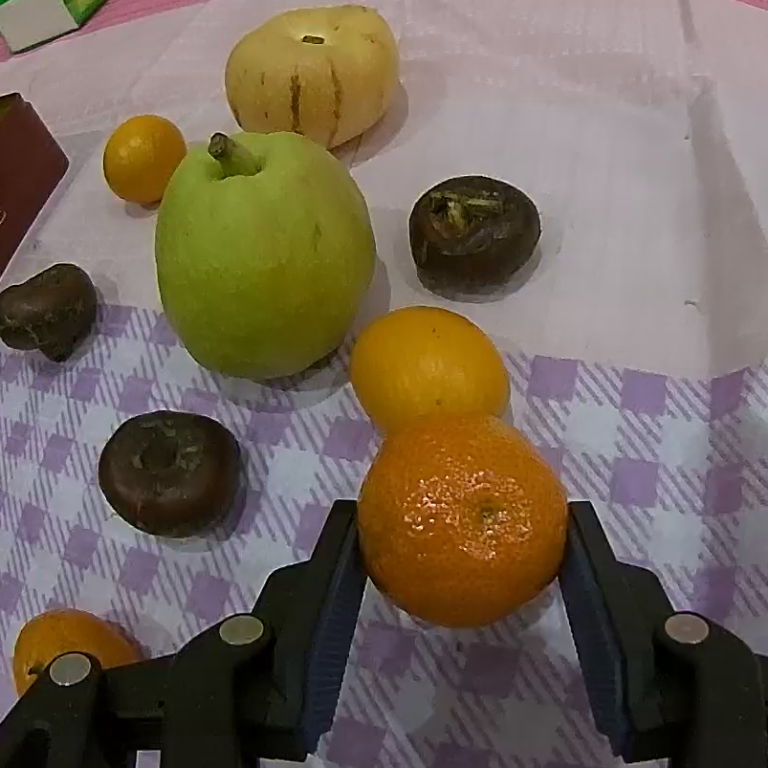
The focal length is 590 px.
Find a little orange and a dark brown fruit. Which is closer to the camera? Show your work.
Little orange: at (142, 159), depth ≈ 19.4 cm
Dark brown fruit: at (473, 237), depth ≈ 16.3 cm
Comparison: 16.3 < 19.4
Closer: dark brown fruit
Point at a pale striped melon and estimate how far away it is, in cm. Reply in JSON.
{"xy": [311, 74], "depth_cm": 17.5}
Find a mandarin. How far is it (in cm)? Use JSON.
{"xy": [461, 519], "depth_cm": 9.6}
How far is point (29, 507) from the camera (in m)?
0.16
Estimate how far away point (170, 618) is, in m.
0.14
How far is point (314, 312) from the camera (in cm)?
13.8
